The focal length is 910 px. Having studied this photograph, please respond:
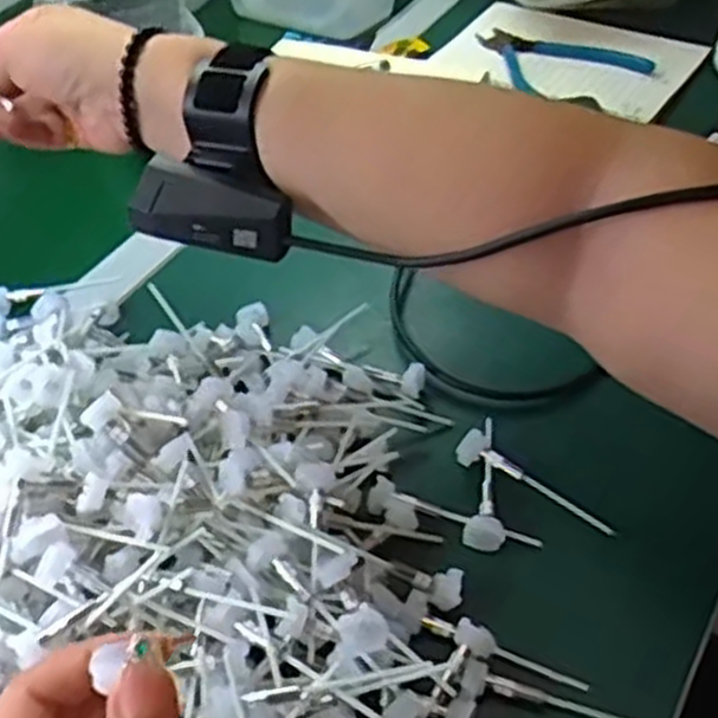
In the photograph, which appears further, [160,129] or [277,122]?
[160,129]

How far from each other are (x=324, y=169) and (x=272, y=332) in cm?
19.3

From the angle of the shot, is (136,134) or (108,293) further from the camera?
(108,293)

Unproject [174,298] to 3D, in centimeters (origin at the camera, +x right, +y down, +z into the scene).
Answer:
(-11.6, -3.8, 58.1)

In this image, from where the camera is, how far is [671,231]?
0.34m

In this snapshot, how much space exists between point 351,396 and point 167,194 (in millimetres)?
150

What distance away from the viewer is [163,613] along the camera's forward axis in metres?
0.39

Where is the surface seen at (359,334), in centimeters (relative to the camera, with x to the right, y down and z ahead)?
(0.0, -1.6, 56.7)

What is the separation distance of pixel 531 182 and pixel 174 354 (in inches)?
8.87

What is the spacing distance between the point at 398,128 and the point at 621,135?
0.317 ft

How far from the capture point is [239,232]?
41.9 cm

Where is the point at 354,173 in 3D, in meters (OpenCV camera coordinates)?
(-0.002, -0.084, 0.410)

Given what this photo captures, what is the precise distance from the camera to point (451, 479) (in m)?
0.49

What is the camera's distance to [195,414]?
470 mm

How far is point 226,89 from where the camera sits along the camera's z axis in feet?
1.37

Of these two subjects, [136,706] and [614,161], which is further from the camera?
[614,161]

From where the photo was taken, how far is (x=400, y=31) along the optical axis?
886mm

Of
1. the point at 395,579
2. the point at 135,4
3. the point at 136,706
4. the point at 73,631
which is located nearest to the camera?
the point at 136,706

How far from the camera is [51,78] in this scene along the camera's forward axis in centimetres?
45.5

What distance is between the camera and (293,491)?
42.5 cm

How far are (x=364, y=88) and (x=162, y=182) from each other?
10.1 cm

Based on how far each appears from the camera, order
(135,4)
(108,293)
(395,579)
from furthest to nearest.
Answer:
1. (135,4)
2. (108,293)
3. (395,579)

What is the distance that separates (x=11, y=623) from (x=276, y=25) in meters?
0.69
